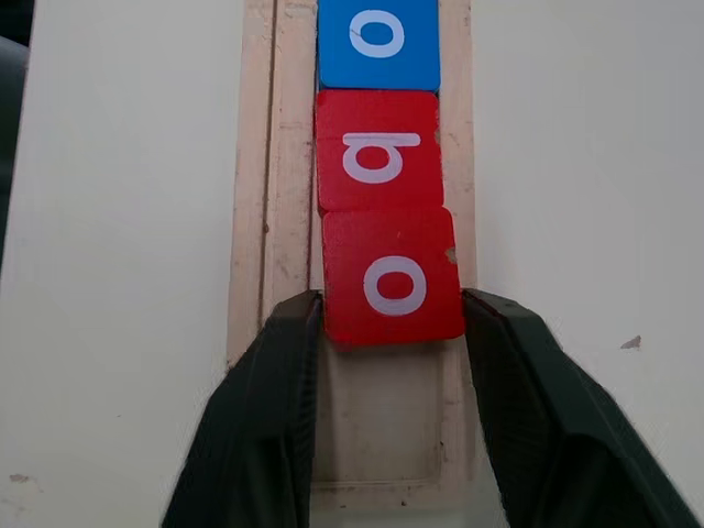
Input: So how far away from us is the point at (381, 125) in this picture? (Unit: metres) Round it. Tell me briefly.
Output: It's 0.10m away.
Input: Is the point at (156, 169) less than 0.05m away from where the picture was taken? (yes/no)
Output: no
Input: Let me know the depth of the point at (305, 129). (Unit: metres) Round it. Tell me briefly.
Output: 0.11m or so.
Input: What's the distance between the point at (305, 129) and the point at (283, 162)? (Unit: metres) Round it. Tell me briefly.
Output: Best guess: 0.01m.
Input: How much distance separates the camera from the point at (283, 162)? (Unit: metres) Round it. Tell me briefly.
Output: Its depth is about 0.11m.
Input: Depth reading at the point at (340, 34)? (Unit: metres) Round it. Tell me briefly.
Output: The camera is 0.11m from the point at (340, 34).
